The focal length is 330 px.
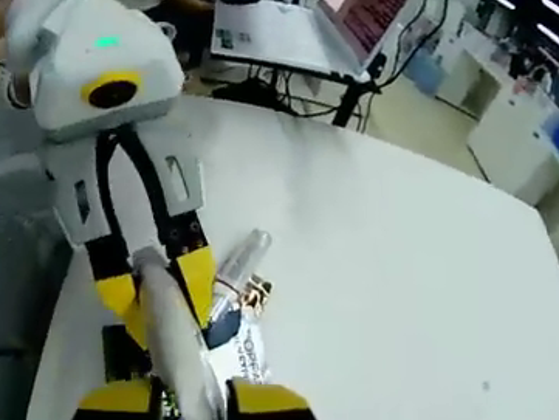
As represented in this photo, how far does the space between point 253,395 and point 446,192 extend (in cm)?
65.4

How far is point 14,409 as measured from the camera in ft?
0.636

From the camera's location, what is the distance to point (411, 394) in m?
0.333

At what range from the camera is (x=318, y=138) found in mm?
576

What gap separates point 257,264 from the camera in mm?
342

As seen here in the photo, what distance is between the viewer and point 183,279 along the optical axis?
168 mm

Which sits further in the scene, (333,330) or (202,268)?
(333,330)

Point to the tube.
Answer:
[175, 344]

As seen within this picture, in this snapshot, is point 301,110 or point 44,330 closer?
point 44,330

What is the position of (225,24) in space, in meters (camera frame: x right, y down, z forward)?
(-0.077, -0.336, 0.515)

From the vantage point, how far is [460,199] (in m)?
0.635

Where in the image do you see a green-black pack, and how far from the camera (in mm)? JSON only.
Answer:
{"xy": [123, 355], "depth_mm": 258}

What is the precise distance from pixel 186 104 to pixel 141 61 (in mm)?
444

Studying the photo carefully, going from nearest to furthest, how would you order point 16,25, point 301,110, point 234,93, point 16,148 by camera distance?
1. point 16,25
2. point 16,148
3. point 234,93
4. point 301,110

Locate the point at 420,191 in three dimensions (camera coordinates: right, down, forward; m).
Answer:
(0.275, -0.039, 0.588)

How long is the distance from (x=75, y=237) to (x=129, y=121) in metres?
0.070

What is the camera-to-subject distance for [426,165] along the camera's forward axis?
663 mm

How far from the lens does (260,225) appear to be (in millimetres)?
413

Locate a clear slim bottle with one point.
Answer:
(234, 271)

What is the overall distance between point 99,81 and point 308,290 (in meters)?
0.322
